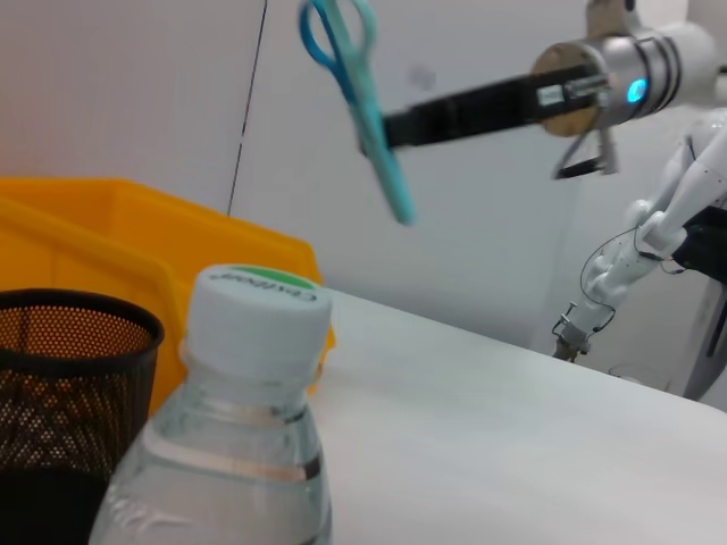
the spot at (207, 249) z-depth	49.9 cm
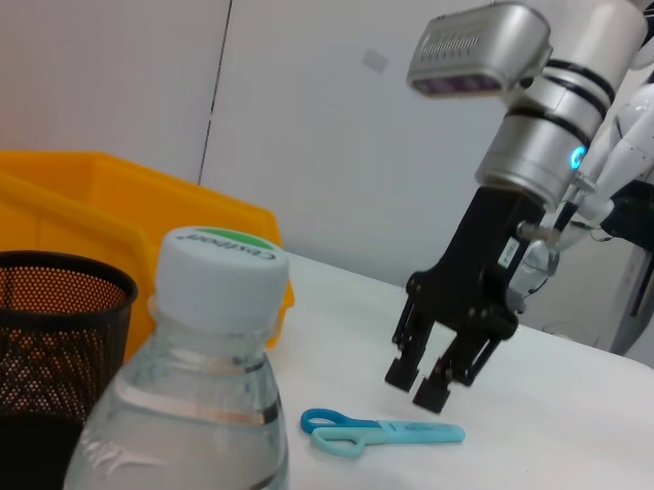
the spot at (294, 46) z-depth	80.2 cm
